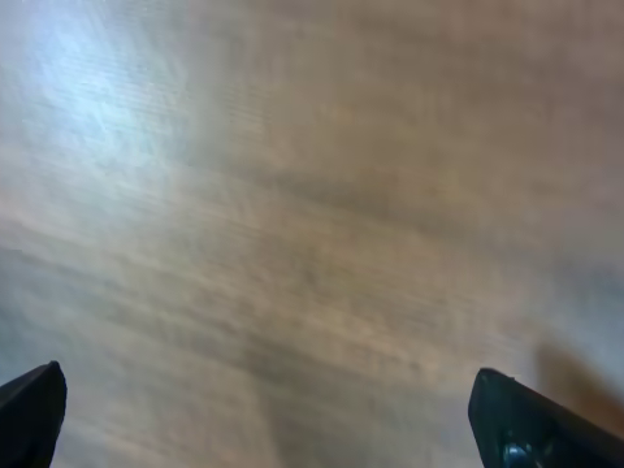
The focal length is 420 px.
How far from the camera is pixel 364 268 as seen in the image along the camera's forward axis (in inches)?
6.08

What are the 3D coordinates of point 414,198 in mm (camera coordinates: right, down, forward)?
(35, -13, 153)

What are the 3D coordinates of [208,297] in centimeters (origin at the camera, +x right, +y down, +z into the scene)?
(-3.9, 2.4, 15.7)

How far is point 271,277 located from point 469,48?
10.6 centimetres

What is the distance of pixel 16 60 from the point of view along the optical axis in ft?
0.508

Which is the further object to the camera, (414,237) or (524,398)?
(414,237)

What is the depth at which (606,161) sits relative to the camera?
0.495 feet

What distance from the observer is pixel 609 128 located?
0.494 feet

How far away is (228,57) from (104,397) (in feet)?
0.459

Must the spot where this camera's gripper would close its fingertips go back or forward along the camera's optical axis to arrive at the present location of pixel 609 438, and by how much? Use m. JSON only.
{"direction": "back", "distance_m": 0.025}

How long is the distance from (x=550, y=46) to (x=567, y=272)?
0.252ft

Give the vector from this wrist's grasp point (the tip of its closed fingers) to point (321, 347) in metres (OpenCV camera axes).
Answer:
(0.014, 0.007, 0.062)

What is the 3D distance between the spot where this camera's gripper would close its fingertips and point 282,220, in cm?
7.2

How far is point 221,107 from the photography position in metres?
0.154

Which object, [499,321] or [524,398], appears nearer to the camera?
[524,398]

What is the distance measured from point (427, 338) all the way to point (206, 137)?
0.109 m

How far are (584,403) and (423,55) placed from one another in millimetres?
132

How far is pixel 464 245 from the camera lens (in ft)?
0.503

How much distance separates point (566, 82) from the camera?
15.0 centimetres

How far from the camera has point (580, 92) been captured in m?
0.150

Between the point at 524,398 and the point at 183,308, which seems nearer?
the point at 524,398

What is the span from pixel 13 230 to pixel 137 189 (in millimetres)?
56

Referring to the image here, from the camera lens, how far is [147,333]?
15.8 cm

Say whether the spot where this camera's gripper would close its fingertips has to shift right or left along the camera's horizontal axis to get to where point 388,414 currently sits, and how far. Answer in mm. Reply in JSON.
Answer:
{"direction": "right", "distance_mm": 37}

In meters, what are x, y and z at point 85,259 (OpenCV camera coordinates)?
(-0.089, 0.010, 0.157)
